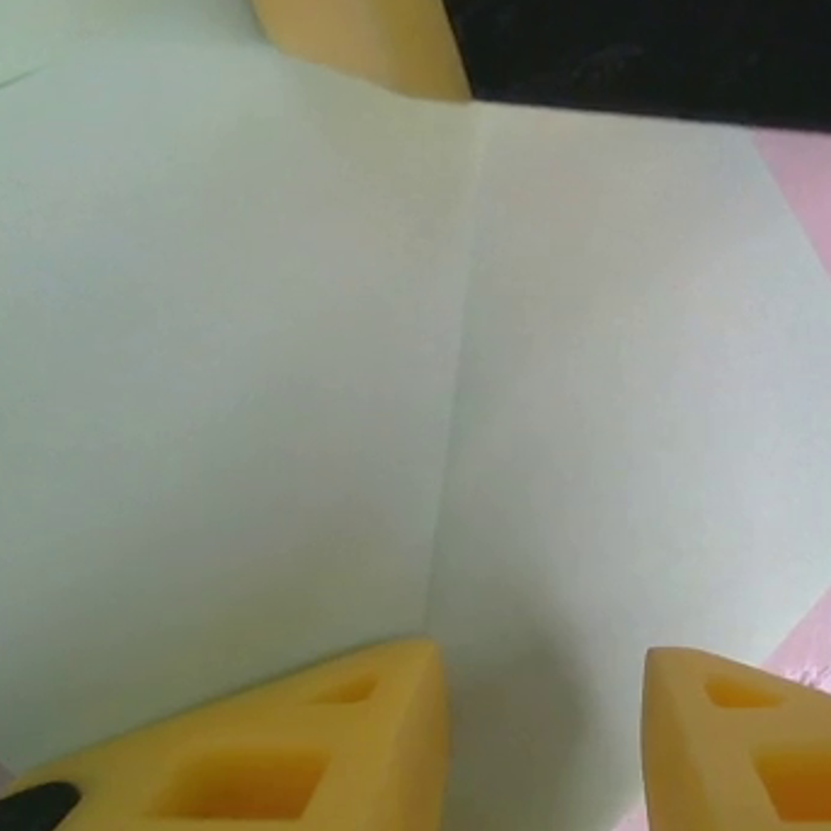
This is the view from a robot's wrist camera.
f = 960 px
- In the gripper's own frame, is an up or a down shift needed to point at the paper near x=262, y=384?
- up
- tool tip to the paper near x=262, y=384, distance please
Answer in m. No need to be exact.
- roughly 0.04 meters
